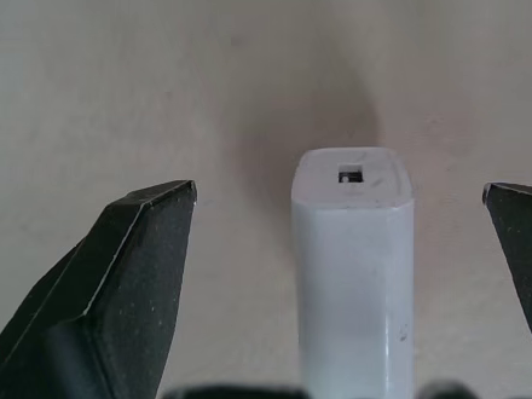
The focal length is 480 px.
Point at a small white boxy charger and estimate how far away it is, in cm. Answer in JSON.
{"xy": [352, 192], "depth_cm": 9.2}
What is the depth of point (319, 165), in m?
0.102
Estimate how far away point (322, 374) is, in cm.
8.8
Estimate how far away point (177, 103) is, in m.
0.128
